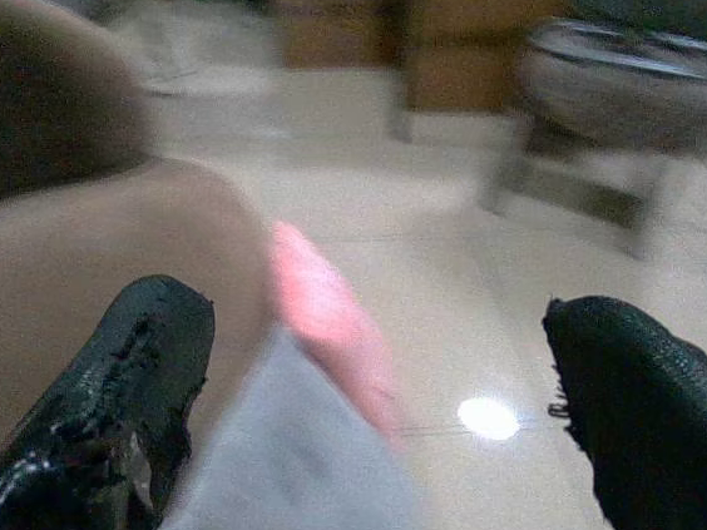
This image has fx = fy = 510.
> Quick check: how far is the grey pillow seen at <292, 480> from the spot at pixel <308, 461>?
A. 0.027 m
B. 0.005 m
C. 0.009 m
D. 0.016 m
A. 0.027 m
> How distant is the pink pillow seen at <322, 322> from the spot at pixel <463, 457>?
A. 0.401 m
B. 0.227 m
A. 0.401 m
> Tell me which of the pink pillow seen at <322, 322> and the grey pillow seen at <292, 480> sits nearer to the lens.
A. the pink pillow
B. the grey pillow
B. the grey pillow
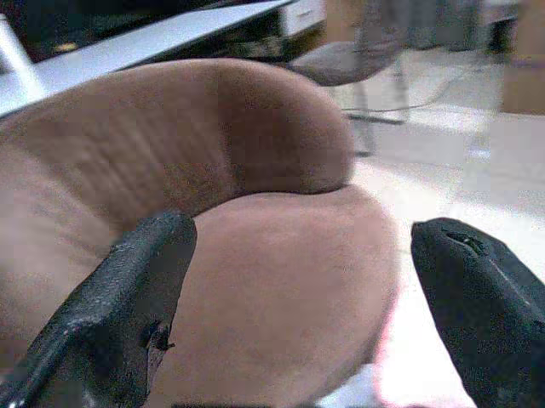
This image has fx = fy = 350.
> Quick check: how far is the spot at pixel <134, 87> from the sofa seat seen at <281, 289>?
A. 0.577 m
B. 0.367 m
A. 0.577 m
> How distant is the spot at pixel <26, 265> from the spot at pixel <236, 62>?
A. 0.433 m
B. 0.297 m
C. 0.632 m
C. 0.632 m
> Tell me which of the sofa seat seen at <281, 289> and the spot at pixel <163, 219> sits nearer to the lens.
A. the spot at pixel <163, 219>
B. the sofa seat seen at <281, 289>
A. the spot at pixel <163, 219>
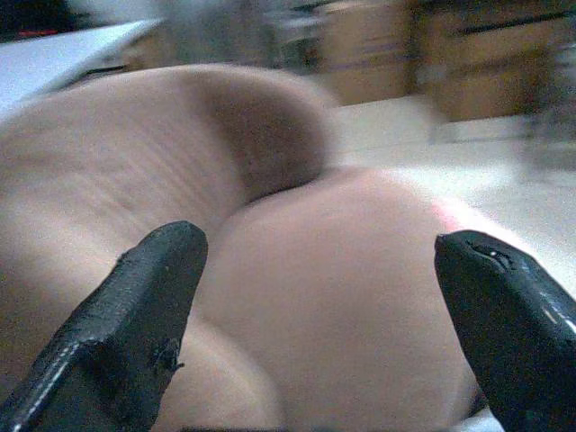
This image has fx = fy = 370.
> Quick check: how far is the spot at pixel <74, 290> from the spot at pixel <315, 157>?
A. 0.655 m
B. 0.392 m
A. 0.655 m
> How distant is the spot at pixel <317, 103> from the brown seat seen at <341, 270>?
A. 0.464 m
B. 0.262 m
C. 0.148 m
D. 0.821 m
A. 0.464 m
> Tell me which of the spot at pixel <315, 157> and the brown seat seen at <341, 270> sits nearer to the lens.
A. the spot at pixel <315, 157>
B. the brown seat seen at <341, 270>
B. the brown seat seen at <341, 270>
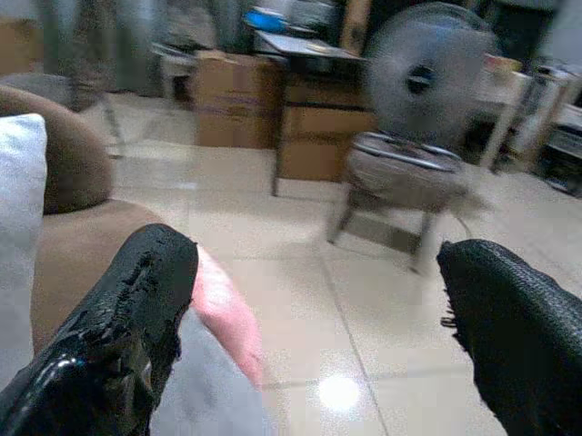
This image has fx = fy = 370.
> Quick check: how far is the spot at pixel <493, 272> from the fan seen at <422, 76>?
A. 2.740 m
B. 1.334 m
B. 1.334 m
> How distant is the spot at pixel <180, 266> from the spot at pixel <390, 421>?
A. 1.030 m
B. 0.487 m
A. 1.030 m
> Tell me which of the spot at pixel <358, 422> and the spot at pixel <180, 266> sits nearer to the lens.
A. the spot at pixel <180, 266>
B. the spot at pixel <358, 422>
A. the spot at pixel <180, 266>
